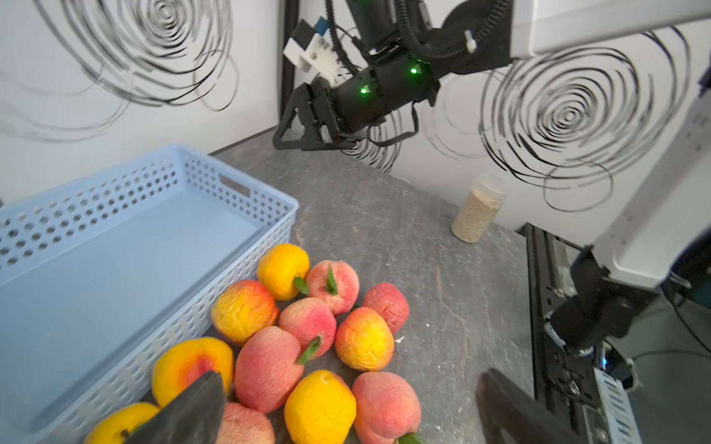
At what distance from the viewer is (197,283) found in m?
0.372

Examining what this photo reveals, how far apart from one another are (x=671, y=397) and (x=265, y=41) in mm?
1015

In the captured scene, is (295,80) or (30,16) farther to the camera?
(295,80)

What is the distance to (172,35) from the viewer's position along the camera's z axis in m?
0.498

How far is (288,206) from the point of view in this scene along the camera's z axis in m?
0.425

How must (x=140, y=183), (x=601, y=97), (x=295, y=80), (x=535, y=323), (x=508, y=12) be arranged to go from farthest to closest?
(x=295, y=80) > (x=601, y=97) > (x=535, y=323) > (x=140, y=183) > (x=508, y=12)

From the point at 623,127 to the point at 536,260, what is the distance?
0.285 meters

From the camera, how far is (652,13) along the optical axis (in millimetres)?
230

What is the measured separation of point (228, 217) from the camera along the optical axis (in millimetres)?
478

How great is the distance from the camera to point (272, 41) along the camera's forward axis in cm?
71.2

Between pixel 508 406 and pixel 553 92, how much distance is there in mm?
667

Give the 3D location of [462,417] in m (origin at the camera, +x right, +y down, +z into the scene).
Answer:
(0.130, 0.223, 0.329)

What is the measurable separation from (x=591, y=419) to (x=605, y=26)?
43.0 centimetres

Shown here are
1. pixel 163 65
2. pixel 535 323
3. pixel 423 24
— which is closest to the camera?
pixel 423 24

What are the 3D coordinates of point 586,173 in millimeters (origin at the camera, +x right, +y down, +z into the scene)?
(498, -99, 601)

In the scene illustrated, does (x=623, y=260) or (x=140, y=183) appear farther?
(x=140, y=183)

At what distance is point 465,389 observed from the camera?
0.355m

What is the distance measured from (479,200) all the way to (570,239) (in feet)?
1.072

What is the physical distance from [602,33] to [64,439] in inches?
20.90

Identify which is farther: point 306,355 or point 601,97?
point 601,97

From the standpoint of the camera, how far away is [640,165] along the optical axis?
1.830 feet

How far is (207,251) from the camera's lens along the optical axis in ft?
1.360

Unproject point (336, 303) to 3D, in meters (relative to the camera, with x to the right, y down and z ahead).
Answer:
(-0.025, 0.100, 0.354)
